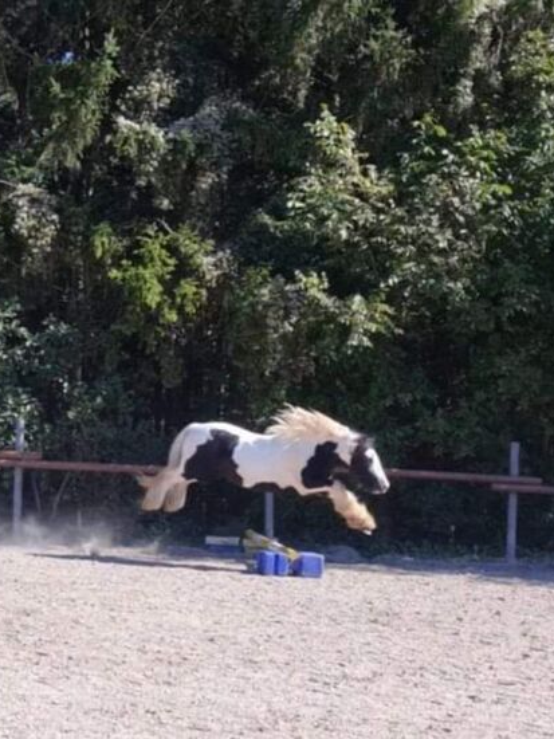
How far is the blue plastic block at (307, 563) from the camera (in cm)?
1291.4
